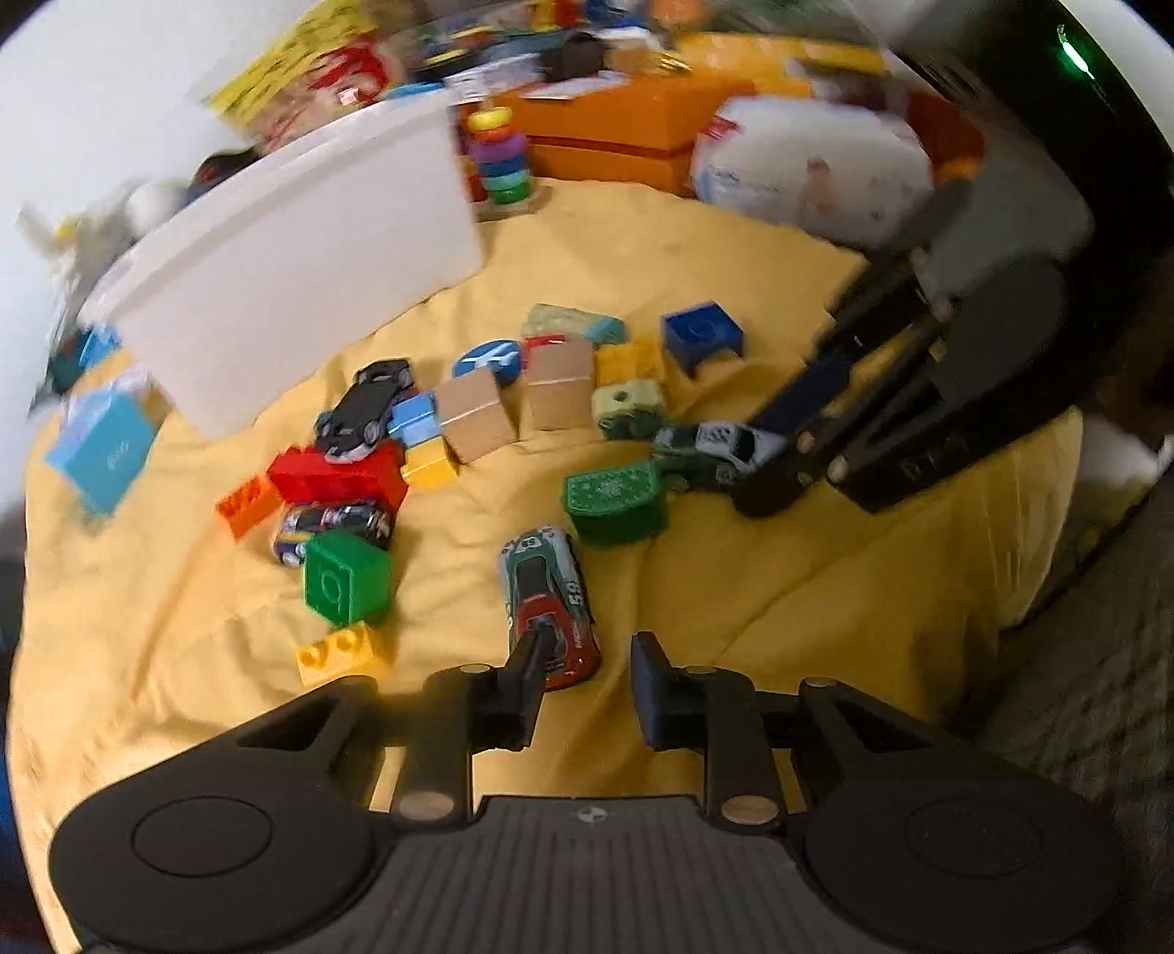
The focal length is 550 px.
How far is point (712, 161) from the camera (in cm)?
30.8
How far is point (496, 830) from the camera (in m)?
0.055
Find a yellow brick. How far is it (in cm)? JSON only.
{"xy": [425, 468], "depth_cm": 22.9}
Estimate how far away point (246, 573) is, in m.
0.223
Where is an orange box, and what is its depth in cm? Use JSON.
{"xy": [254, 498], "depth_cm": 23.7}
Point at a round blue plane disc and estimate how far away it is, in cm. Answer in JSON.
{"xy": [507, 352], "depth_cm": 27.0}
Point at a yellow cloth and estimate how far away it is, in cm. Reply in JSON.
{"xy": [165, 630], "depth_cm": 21.2}
